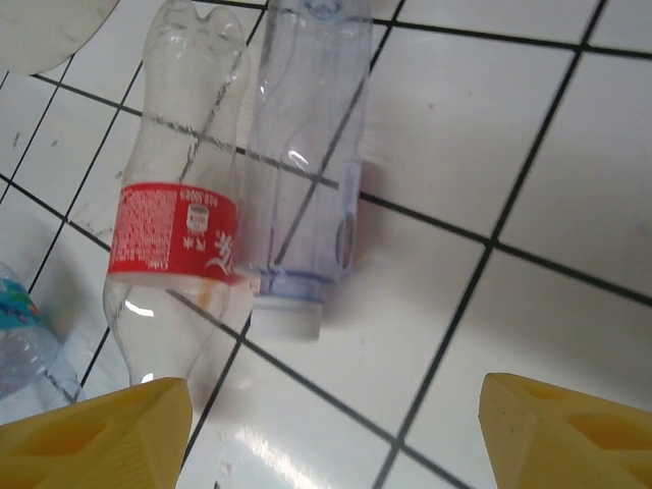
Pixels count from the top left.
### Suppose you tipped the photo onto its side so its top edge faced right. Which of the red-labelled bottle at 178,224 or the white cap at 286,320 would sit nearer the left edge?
the white cap

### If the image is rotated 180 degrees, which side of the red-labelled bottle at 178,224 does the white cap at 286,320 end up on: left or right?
left

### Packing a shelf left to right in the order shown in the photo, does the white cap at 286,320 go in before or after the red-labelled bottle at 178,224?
after

